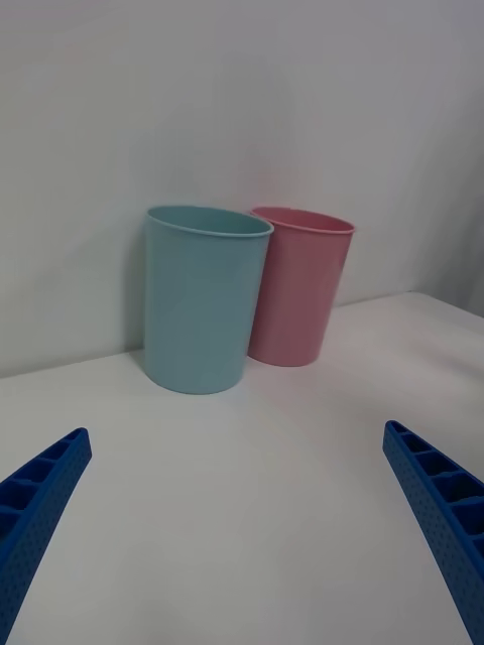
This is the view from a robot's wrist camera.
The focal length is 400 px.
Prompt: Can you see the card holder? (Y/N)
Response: N

Prompt: Between the surface at 83,243 and the surface at 227,587, which is further from where the shot was taken?
Response: The surface at 83,243 is deeper.

Prompt: Pick the farther one: the surface at 298,366 or the surface at 68,228.
Response: The surface at 298,366 is further.

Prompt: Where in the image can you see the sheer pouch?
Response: There isn't a sheer pouch in this view.

